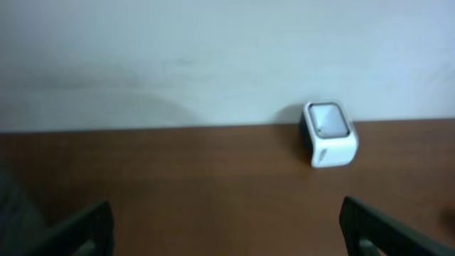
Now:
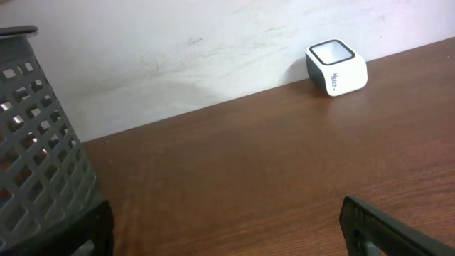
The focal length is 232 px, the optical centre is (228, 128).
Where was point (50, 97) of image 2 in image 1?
out of view
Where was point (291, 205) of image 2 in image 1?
out of view
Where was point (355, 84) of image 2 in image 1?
[339, 162]
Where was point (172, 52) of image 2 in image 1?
[158, 67]
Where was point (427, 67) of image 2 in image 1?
[406, 156]
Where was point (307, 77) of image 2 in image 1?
[296, 122]
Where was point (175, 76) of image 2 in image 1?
[157, 90]
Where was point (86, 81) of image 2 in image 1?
[44, 72]
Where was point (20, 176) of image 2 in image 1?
out of view
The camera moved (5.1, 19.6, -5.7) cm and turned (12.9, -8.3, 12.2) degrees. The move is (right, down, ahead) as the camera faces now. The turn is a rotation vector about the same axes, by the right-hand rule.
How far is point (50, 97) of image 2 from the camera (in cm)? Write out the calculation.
Same point in image 1: out of view, so can't triangulate
Depth: about 31.8 cm
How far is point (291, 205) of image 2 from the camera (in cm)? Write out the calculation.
Same point in image 1: out of view, so can't triangulate
Depth: about 28.2 cm
